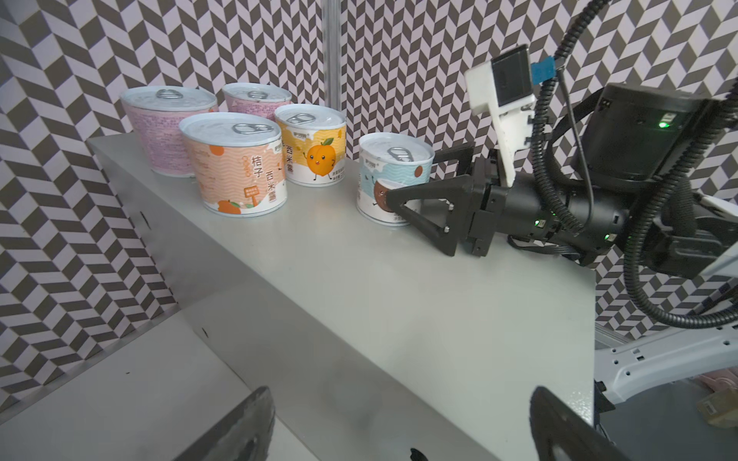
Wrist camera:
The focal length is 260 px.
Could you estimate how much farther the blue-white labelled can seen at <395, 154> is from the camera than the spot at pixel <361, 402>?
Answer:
4.9 cm.
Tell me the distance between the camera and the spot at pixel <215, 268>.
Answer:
24.6 cm.
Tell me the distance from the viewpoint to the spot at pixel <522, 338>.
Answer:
18.5 cm.
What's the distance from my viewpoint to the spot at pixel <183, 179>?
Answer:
26.2 cm.
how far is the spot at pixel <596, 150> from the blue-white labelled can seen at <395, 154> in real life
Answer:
15.9 cm.
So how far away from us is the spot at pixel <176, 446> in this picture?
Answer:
38.0 cm.
